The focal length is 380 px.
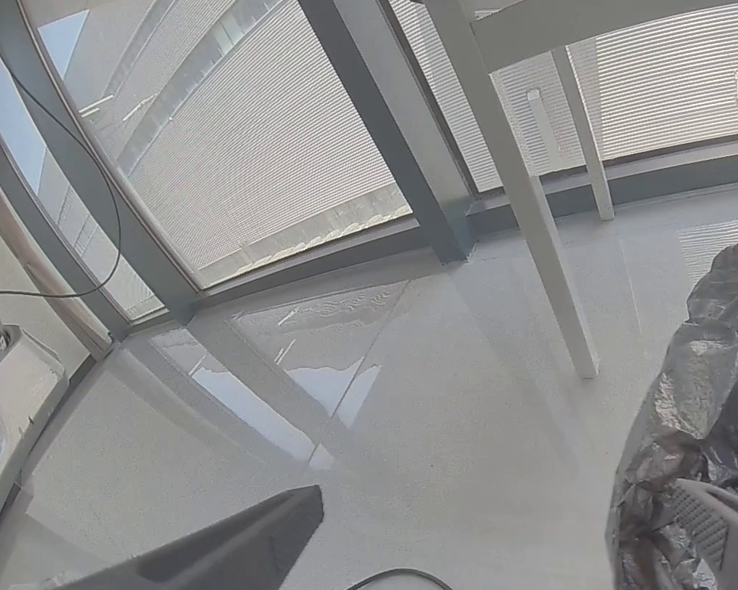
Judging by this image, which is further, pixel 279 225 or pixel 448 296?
pixel 279 225

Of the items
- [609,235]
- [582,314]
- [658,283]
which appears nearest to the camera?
[582,314]

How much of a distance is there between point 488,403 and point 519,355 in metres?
0.08

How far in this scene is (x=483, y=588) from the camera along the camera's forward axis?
28.6cm

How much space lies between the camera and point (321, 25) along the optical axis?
58.8 cm

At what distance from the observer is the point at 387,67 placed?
0.64 meters

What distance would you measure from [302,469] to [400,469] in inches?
7.40

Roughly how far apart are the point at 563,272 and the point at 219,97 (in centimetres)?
102.9

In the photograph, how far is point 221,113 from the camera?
3.316 ft

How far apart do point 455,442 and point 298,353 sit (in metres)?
0.51

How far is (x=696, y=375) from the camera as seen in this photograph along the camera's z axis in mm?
97

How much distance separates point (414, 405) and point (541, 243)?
0.32 m

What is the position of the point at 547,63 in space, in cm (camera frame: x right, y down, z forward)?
(30.8, -44.9, 59.0)

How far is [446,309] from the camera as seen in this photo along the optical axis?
675 millimetres

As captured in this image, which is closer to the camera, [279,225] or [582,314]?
[582,314]

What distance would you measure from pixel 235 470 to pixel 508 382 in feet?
1.73

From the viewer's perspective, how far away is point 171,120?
1.13m

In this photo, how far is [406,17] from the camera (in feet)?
2.16

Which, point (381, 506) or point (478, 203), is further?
point (478, 203)

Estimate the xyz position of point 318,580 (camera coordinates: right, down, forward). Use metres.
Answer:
(-0.083, 0.339, 0.400)

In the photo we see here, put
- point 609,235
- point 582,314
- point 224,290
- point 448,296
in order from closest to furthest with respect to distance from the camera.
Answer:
point 582,314, point 609,235, point 448,296, point 224,290

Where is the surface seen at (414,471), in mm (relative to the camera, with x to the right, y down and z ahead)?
(47, 219, 444)

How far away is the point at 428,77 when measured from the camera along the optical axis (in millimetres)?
717
